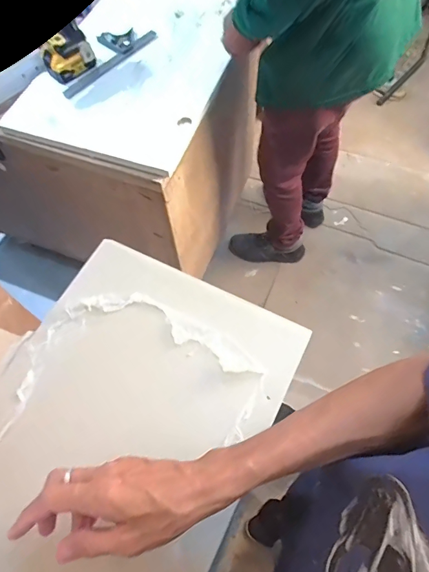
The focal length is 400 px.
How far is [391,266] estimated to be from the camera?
5.467ft

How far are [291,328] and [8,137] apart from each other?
862mm

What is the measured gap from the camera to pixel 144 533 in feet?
1.043

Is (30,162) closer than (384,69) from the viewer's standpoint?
No

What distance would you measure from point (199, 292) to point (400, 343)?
4.151 feet

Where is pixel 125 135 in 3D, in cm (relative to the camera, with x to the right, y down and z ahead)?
(-21.2, -35.5, 94.8)

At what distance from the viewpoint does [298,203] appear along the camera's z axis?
139.4 centimetres

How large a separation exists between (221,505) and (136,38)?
3.686 ft

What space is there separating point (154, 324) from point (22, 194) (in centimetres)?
97.0

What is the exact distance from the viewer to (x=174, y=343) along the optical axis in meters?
0.492

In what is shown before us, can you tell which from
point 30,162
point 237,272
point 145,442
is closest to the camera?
point 145,442

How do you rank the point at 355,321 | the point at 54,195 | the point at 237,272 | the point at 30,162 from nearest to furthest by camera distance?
the point at 30,162, the point at 54,195, the point at 355,321, the point at 237,272

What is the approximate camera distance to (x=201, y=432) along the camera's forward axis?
48.4cm

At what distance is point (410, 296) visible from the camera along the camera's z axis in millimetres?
1610

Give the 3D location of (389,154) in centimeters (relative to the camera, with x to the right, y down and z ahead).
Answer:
(84.3, -63.4, 193.2)

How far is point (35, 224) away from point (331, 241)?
119.7 centimetres

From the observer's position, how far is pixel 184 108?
37.18 inches

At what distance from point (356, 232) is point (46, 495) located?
1.710 metres

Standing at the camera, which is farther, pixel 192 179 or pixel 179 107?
pixel 192 179

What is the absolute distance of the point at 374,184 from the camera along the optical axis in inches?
72.17

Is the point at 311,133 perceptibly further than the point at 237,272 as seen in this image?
No

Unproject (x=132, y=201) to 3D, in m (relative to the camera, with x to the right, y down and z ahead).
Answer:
(-0.210, -0.217, 1.023)

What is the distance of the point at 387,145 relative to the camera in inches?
76.97
